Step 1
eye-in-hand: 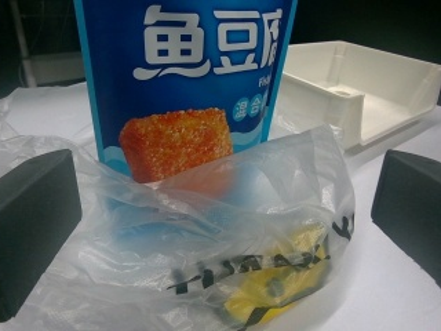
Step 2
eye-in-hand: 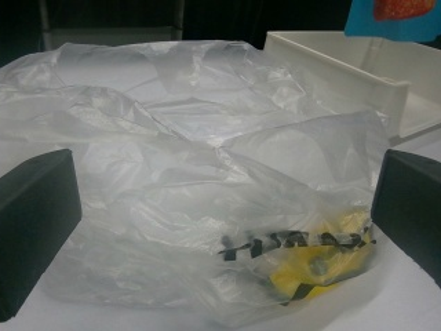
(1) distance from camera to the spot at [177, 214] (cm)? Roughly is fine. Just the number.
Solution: 15
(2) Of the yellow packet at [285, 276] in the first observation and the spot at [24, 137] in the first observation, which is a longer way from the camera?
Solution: yellow packet at [285, 276] in the first observation
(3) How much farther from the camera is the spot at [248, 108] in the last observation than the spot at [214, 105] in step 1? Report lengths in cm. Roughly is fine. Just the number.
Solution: 14
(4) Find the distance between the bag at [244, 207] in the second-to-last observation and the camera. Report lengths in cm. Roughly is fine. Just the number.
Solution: 18
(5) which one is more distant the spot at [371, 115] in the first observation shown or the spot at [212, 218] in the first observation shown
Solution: spot at [371, 115] in the first observation shown
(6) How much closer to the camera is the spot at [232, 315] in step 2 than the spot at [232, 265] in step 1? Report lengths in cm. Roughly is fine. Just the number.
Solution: 2
